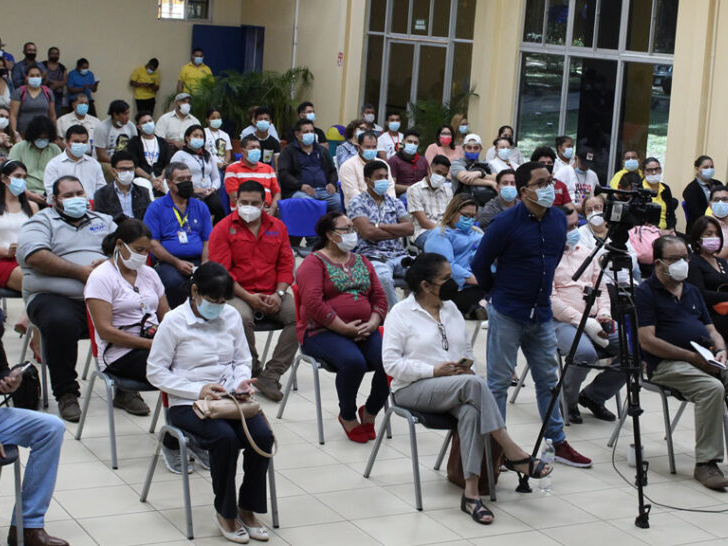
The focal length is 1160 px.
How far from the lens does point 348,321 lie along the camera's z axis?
700 centimetres

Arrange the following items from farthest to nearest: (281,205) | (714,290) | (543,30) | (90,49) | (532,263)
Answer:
(90,49) → (543,30) → (281,205) → (714,290) → (532,263)

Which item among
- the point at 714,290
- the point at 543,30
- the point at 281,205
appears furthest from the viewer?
the point at 543,30

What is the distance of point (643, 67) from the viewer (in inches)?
590

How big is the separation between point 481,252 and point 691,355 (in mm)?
1386

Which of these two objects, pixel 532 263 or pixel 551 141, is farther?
pixel 551 141

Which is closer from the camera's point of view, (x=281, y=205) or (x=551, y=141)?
(x=281, y=205)

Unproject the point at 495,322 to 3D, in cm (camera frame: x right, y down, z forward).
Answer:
(71, 27, 626)

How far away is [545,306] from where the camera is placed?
621 cm

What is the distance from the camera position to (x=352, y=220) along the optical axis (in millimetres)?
8826

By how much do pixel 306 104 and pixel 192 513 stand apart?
10381 millimetres

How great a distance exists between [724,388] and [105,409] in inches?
144

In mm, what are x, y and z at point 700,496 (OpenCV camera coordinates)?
(1823, 1211, 6228)

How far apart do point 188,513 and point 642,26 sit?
37.7 feet

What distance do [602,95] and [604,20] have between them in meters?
1.00

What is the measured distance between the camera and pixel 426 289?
5982 mm

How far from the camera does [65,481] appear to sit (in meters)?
5.87

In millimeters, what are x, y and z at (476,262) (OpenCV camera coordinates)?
(612, -57, 6279)

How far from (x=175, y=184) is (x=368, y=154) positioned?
3459 mm

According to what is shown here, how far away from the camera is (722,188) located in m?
9.66

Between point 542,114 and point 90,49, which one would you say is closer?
point 542,114

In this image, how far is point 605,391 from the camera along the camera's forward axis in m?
7.39

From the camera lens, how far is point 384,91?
1931 cm
